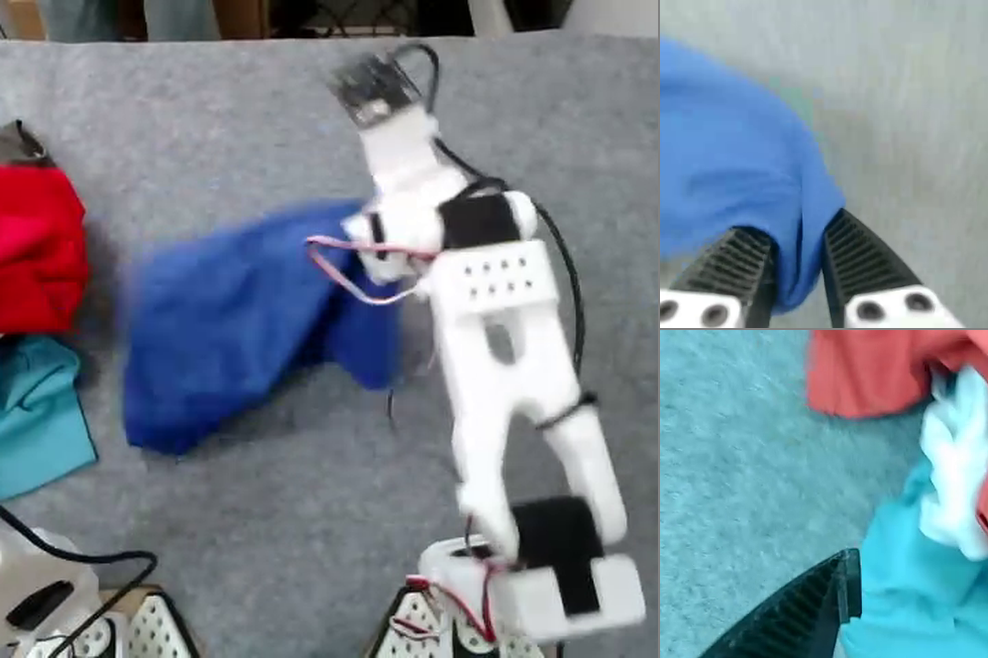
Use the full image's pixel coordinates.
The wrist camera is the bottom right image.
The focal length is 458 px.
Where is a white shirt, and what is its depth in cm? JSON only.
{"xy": [960, 465], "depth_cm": 21.6}
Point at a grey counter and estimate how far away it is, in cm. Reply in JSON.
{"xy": [683, 444], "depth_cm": 27.1}
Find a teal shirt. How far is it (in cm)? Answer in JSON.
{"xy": [945, 626], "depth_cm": 26.6}
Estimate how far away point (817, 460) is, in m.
0.275
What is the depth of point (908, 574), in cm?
22.8
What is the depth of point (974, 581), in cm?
25.3
